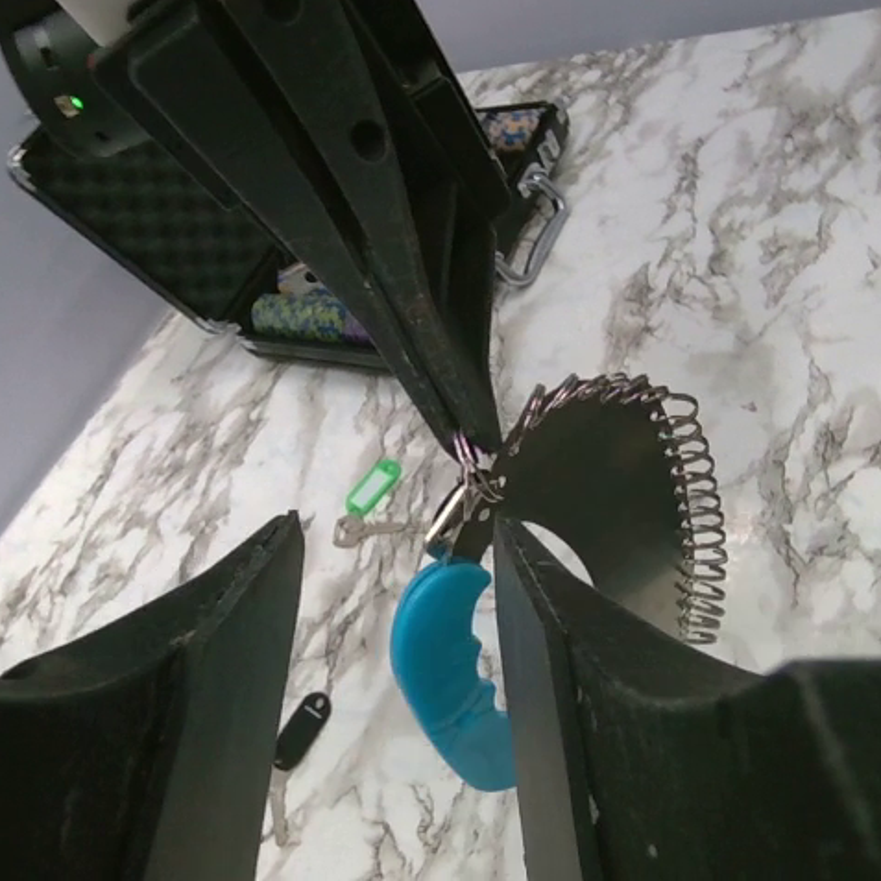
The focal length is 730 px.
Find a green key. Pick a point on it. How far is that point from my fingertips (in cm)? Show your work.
Where the fingertips would meet: at (396, 537), depth ~ 14.9 cm
Green key: at (379, 479), depth ~ 51.6 cm
Ahead = object depth - fingertip depth = 51.6 - 14.9 = 36.7 cm
Right of the fingertips ~ -2.8 cm
Down from the fingertips ~ 0.5 cm
Distance = sqrt(ahead**2 + right**2 + down**2) = sqrt(36.7**2 + (-2.8)**2 + 0.5**2) = 36.8 cm
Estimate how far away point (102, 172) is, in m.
0.594
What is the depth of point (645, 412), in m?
0.208
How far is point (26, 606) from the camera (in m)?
0.598
